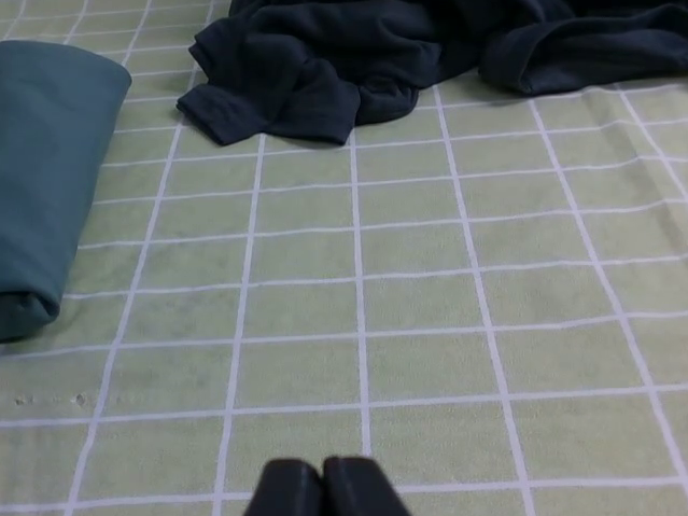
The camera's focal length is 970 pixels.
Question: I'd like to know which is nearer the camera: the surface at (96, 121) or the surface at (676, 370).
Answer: Closer: the surface at (676, 370)

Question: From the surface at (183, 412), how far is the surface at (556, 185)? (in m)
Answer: The distance is about 0.193 m.

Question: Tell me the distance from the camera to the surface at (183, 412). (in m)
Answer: 0.327 m or so.

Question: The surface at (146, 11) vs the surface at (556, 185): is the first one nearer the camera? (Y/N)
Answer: N

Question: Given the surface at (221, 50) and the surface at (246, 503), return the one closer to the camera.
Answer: The surface at (246, 503) sits closer.

